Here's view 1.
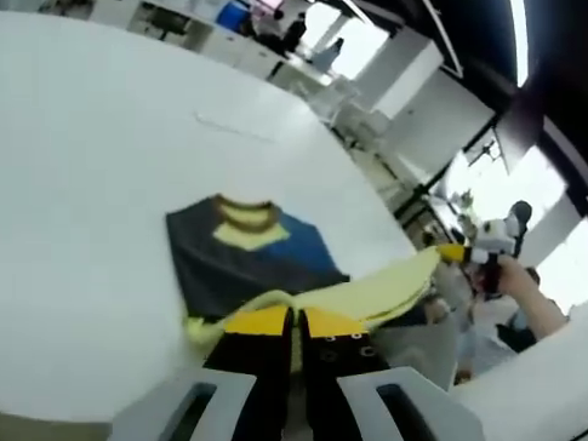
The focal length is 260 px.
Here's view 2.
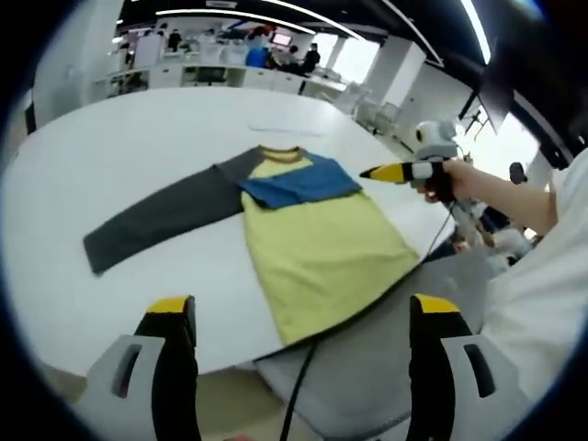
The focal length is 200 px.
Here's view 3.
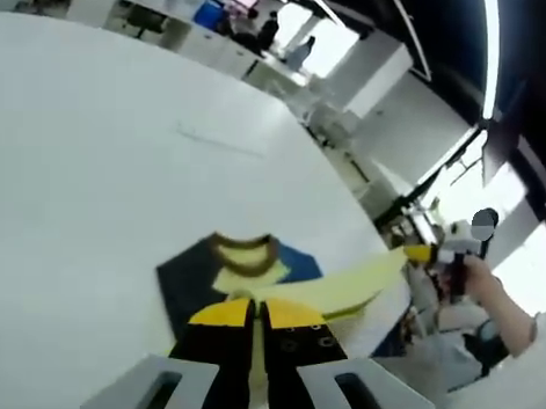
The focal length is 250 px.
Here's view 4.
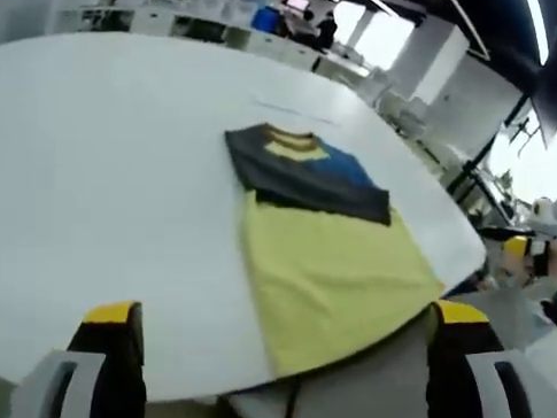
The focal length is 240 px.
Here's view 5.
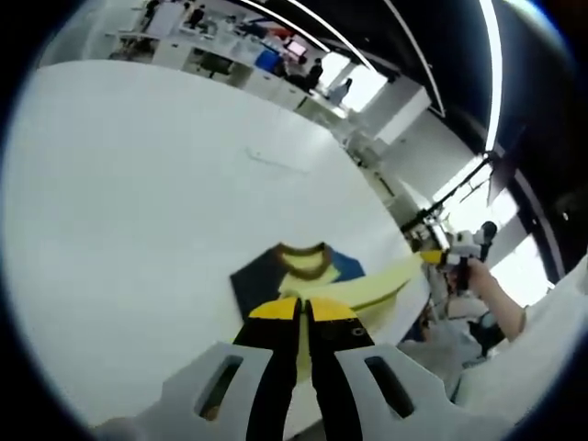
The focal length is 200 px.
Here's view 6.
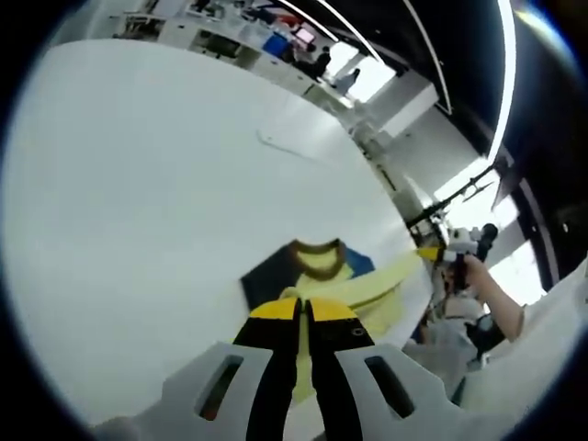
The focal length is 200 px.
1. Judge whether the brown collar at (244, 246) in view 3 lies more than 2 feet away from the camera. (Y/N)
N
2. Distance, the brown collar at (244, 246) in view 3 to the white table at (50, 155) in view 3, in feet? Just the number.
1.1
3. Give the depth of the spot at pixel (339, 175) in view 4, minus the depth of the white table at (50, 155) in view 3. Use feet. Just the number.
0.8
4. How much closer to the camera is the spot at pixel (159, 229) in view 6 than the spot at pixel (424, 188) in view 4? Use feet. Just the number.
1.6
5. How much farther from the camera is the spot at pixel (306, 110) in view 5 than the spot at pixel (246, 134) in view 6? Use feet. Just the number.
8.0
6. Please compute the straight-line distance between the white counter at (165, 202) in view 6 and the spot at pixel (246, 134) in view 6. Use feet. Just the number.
0.9
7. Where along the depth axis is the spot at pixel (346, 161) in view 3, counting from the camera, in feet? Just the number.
15.8
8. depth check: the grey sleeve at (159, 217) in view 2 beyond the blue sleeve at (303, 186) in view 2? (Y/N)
N
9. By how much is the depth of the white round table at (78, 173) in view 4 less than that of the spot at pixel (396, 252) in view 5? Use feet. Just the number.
1.5
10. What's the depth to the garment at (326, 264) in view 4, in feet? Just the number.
1.0
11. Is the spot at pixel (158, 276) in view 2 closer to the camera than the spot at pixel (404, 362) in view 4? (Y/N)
Y
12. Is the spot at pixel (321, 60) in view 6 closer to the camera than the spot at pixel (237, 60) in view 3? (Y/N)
N
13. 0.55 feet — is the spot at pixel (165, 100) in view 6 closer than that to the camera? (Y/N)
N
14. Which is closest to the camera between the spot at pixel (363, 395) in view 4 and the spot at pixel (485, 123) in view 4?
spot at pixel (363, 395) in view 4
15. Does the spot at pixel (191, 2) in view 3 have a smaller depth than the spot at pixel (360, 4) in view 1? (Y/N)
Y
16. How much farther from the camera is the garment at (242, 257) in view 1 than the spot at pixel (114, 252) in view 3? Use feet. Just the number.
0.5
